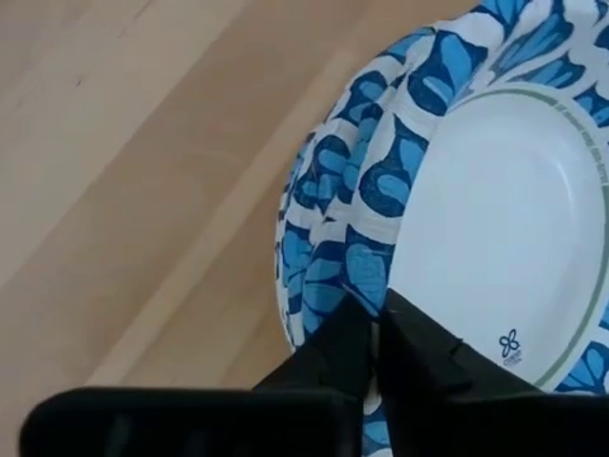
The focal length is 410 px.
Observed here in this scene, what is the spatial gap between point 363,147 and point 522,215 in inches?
3.48

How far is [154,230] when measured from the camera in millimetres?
178

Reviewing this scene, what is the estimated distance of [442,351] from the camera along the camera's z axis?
0.067 meters

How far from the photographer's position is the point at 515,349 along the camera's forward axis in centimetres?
16.8

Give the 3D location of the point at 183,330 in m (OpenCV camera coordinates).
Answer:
(-0.051, 0.044, 0.177)

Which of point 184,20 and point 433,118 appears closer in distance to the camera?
point 433,118

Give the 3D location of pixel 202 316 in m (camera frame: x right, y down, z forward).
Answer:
(-0.044, 0.038, 0.180)

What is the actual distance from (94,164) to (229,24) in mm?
89

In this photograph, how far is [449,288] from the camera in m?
0.152

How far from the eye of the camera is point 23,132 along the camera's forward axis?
0.552 feet

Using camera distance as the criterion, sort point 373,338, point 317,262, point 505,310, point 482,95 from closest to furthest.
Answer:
1. point 373,338
2. point 317,262
3. point 482,95
4. point 505,310

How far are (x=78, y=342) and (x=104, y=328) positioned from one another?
11 millimetres

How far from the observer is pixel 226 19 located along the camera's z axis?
7.70 inches

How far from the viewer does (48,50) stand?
0.569 feet

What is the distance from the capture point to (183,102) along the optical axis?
0.611 ft

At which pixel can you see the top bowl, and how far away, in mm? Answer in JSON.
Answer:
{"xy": [515, 217], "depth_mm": 158}

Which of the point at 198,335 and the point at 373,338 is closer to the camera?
the point at 373,338

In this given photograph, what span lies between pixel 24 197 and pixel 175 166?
0.189 feet
